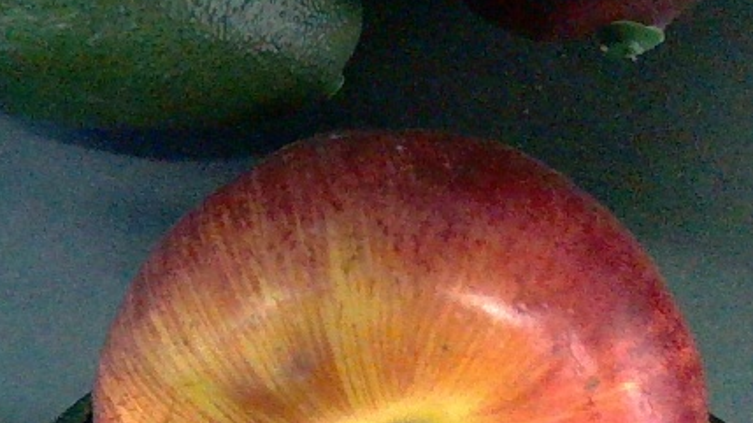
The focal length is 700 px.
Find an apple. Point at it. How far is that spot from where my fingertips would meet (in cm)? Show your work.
Where the fingertips would meet: at (385, 421), depth ≈ 10.0 cm
Apple: at (392, 416), depth ≈ 7.4 cm
Ahead = object depth − fingertip depth = 7.4 − 10.0 = -2.6 cm
Right of the fingertips ≈ -0.1 cm
Down from the fingertips ≈ -0.6 cm
Straight-line distance = √(ahead² + right² + down²) = √((-2.6)² + (-0.1)² + (-0.6)²) = 2.7 cm
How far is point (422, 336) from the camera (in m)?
0.07
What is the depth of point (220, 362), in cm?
7.1
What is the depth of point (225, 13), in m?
0.09
